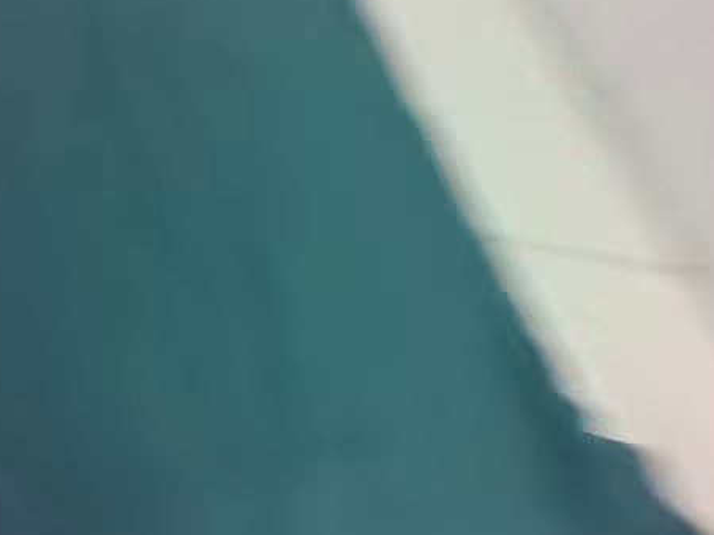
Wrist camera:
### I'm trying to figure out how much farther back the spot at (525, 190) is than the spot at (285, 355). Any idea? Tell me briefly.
Something like 10.6 inches.

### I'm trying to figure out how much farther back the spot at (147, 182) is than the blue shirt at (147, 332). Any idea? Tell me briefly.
Something like 2.2 inches.

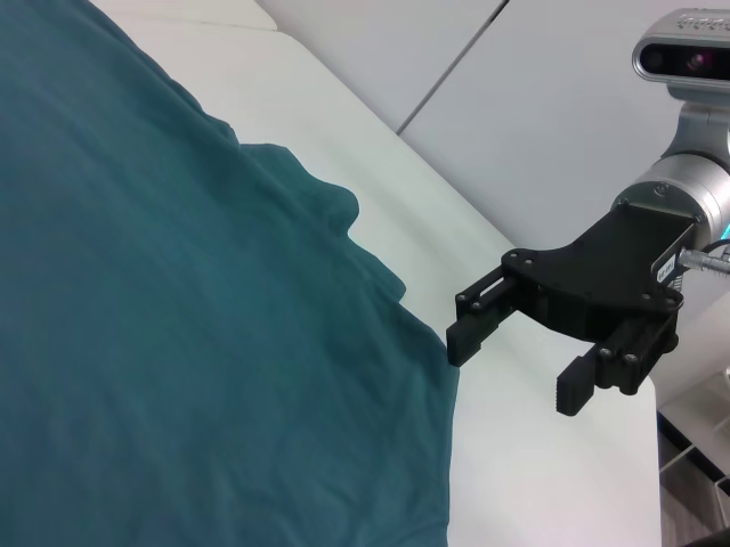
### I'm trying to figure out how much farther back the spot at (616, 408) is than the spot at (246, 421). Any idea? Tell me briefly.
Something like 12.4 inches.

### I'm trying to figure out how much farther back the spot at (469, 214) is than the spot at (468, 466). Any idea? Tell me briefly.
Something like 13.9 inches.

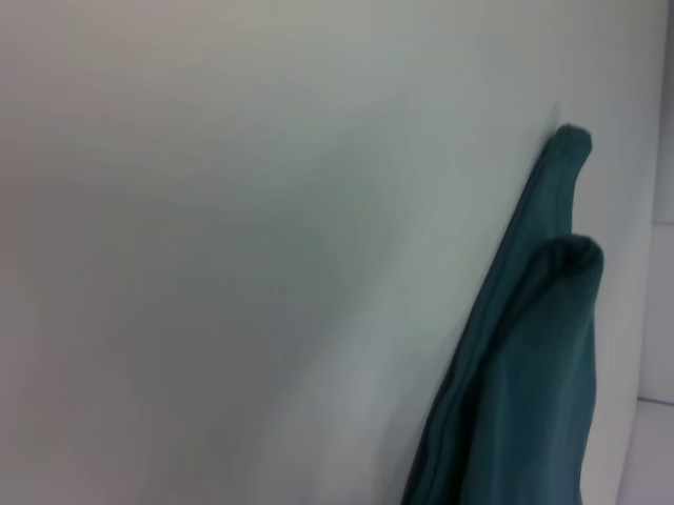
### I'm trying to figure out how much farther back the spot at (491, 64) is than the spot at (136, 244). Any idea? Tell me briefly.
Something like 5.1 inches.

